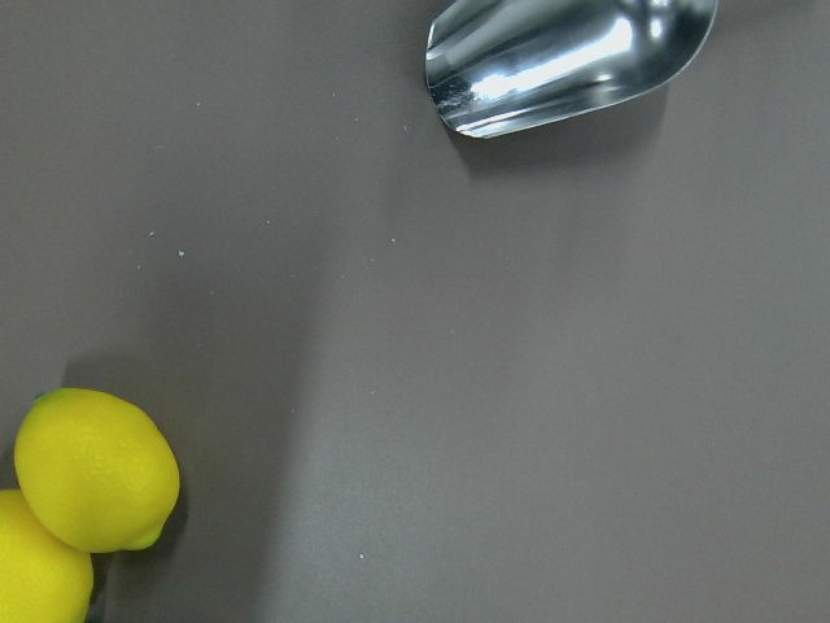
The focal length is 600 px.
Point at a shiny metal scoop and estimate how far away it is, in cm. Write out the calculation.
Location: (571, 60)
Opposite edges: (424, 69), (682, 69)
Apparent span = 682 - 424 = 258 px
Real span ≈ 13.0 cm
Distance from the camera = focal length * real span / apparent span = 600 * 13.0 / 258 = 30.2 cm
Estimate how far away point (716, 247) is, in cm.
33.8
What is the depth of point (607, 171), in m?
0.335
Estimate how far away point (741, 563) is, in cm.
34.6
